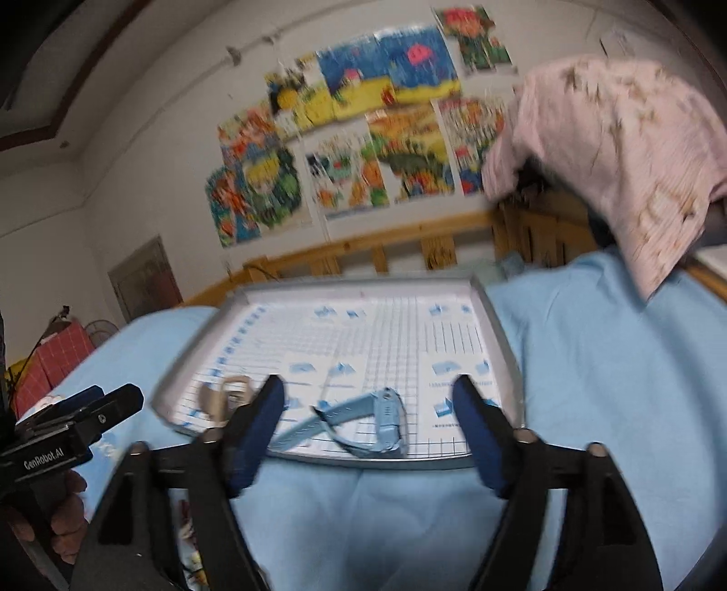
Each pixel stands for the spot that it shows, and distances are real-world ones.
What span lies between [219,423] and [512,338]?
0.267 meters

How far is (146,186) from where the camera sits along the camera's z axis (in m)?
1.142

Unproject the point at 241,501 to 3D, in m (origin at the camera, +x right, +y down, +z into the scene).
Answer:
(-0.099, 0.154, 0.168)

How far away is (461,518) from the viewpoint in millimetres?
123

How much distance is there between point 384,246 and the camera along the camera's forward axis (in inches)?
39.89

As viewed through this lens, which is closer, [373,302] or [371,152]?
[373,302]

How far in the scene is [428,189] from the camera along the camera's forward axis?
0.929 m

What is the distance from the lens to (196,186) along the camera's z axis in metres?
1.092

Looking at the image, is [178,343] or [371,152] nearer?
[178,343]

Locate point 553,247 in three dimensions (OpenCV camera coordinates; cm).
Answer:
(48.6, -15.4, 59.3)

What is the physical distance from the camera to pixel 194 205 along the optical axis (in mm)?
1134

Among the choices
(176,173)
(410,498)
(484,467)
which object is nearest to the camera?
(484,467)

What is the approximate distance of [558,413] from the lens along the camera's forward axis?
0.145 metres

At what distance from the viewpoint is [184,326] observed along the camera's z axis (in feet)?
1.166

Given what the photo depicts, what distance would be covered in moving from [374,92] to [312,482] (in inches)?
44.10

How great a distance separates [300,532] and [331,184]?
105.5 cm

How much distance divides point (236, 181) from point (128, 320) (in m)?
1.603
